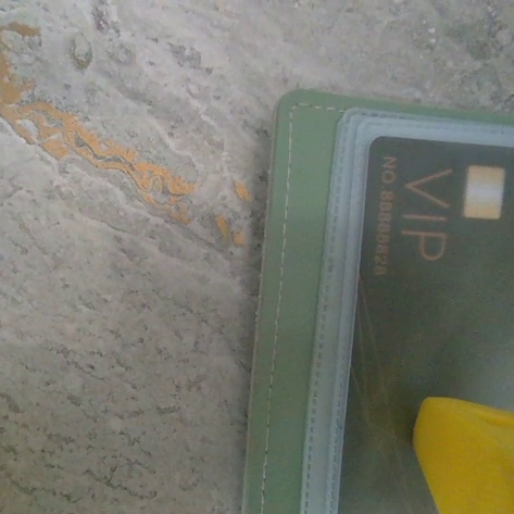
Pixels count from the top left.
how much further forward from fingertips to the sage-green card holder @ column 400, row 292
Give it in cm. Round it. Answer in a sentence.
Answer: In the pointing direction, the distance still to close between the jaws and the sage-green card holder @ column 400, row 292 is 1 cm.
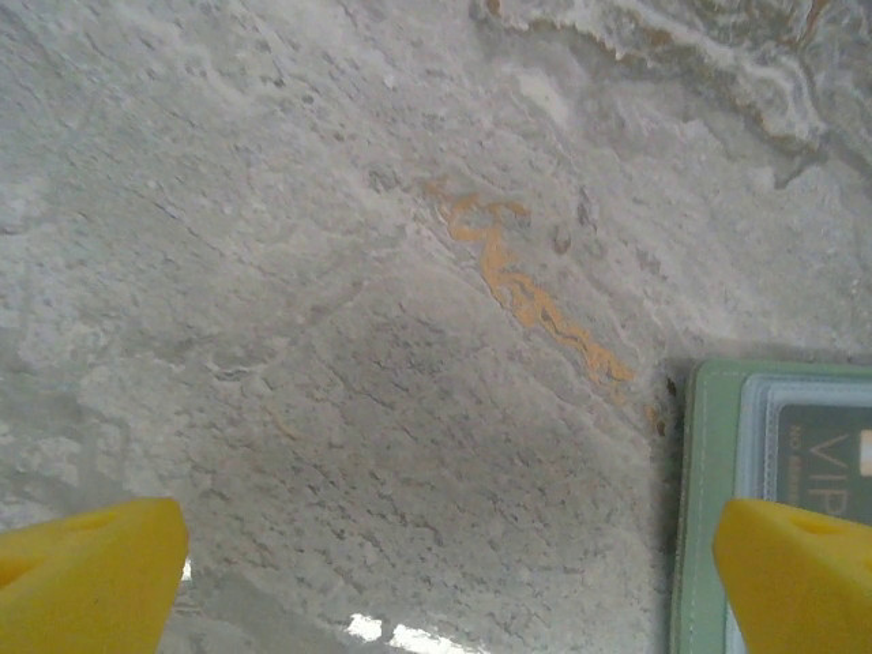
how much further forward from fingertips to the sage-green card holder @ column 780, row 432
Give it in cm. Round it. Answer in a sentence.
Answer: In the pointing direction, the distance still to close between the jaws and the sage-green card holder @ column 780, row 432 is 4 cm.
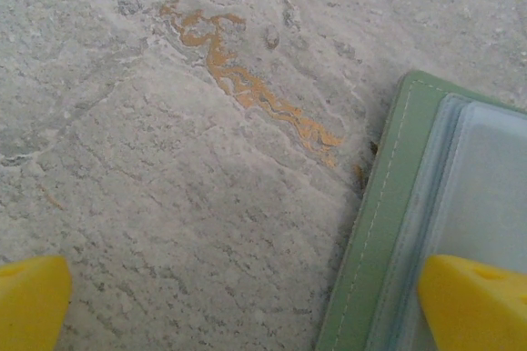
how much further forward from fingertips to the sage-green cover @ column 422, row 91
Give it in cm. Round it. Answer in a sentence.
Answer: In the pointing direction, the distance still to close between the jaws and the sage-green cover @ column 422, row 91 is 3 cm.
